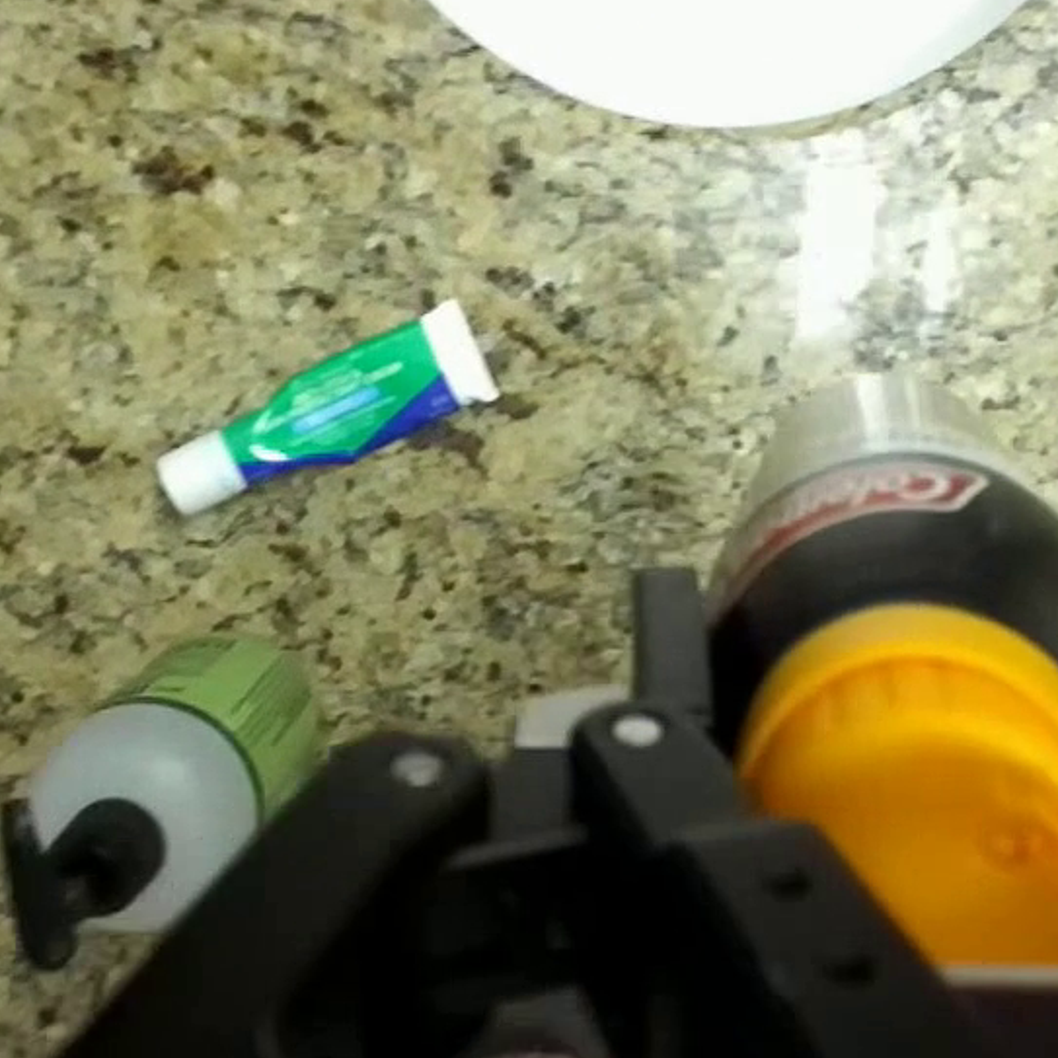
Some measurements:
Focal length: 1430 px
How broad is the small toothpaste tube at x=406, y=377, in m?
0.033 m
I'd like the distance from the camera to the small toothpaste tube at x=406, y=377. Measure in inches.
19.6 in
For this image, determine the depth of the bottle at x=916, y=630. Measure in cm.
13.6 cm
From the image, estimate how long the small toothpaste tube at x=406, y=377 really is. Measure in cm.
11.8 cm
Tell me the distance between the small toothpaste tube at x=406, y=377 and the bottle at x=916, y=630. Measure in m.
0.383 m
